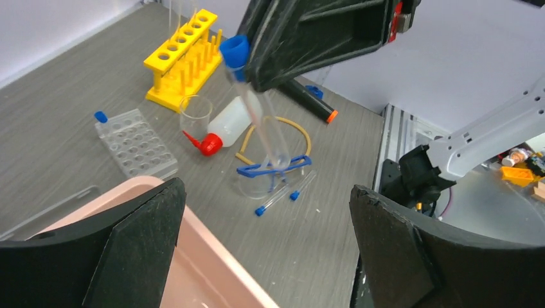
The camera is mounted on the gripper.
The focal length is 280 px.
With a depth crop keeping only points farther than some threshold, which of the squeeze bottle @ [231, 122] or the blue cap @ [235, 46] could be kept while the other is removed? the squeeze bottle
If you ran a tape measure from the lens to each object, which of the squeeze bottle @ [231, 122] or the blue cap @ [235, 46] would give the larger reading? the squeeze bottle
